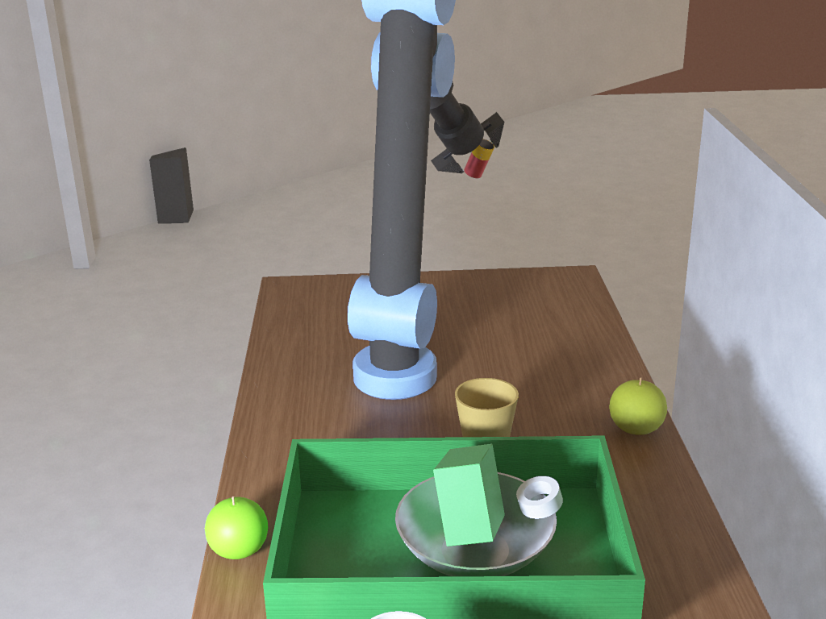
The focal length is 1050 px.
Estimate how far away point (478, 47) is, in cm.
476.6
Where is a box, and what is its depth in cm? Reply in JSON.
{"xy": [469, 495], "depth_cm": 112.9}
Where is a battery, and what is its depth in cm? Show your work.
Pixel: (479, 159)
Opposite edges: (471, 175), (487, 140)
Apparent span = √((487 − 471)² + (175 − 140)²) = 38 px
Actual span ≈ 6.6 cm
Distance = focal length × actual span ÷ apparent span = 1050 × 6.6 ÷ 38 = 182.4 cm
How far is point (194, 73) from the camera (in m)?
3.829
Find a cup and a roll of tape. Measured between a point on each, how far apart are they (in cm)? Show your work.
Cup: at (486, 399), depth ≈ 139.9 cm
Roll of tape: at (542, 504), depth ≈ 116.0 cm
Offset in the image plane ≈ 10.6 cm
Depth offset = 139.9 − 116.0 = 23.9 cm
Distance = √(offset in the image plane² + depth offset²) = √(10.6² + 23.9²) = 26.1 cm
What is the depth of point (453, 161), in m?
1.765
